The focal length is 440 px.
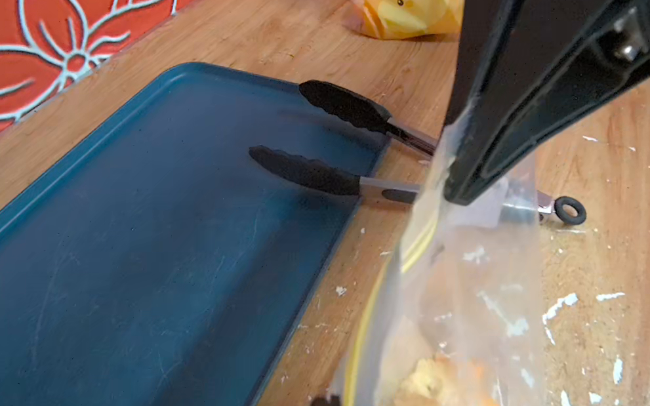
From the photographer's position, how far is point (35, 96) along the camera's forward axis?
0.52m

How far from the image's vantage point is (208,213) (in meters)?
0.36

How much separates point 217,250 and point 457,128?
246 mm

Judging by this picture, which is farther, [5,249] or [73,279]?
[5,249]

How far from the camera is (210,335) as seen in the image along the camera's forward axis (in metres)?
0.29

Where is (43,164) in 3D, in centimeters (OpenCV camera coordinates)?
(-26.3, -3.6, 42.7)

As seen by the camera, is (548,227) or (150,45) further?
(150,45)

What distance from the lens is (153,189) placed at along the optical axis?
1.264 feet

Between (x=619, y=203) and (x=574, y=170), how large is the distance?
1.61 inches

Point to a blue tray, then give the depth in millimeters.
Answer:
[52, 336], 308 millimeters

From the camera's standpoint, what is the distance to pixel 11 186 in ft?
1.35

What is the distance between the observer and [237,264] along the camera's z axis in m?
0.33

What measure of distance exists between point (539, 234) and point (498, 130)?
22.7cm

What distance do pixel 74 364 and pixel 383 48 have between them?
400 millimetres

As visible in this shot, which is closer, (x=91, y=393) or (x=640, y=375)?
(x=640, y=375)

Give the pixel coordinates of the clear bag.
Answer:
(474, 323)

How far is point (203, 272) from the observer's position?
32.7 cm

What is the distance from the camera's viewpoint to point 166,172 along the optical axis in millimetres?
398

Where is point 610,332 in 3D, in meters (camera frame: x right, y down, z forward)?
(0.178, 0.075, 0.270)
